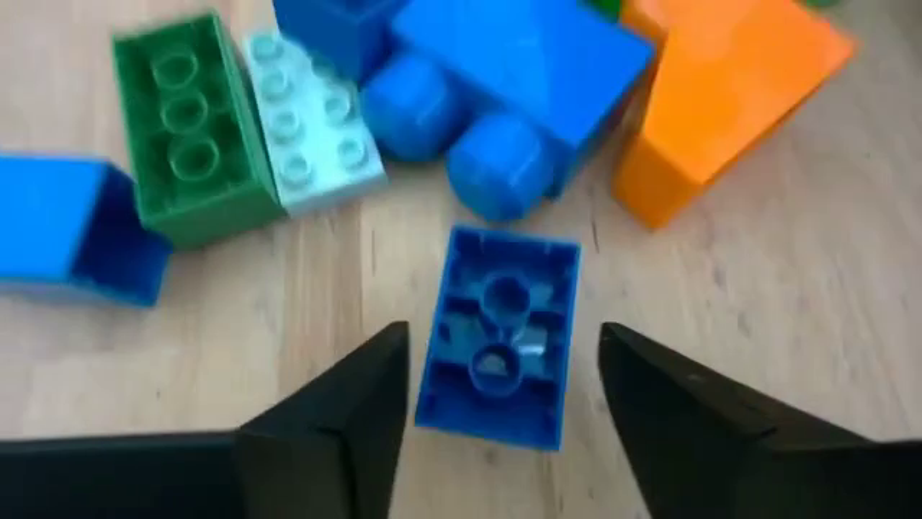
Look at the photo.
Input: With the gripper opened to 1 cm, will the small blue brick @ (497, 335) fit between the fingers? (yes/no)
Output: no
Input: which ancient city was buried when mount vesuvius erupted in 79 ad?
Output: pompeii was buried by that eruption, along with nearby herculaneum.
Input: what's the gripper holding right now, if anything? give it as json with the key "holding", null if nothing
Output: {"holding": null}
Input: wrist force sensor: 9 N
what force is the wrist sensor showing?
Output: the wrist force sensor reads 9 n.
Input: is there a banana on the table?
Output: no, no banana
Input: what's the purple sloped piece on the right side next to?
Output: it's orange, not purple, and it's by some blue pieces
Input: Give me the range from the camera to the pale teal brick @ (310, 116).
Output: 14.0 cm
